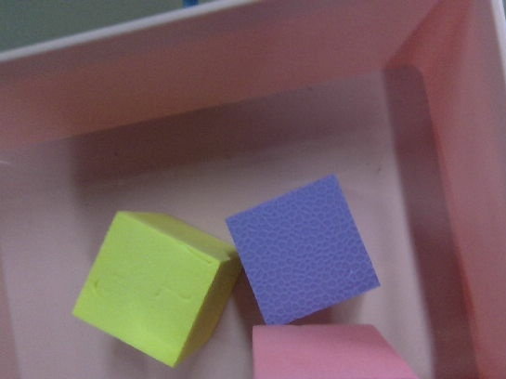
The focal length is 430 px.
the purple block width estimate: 5.9 cm
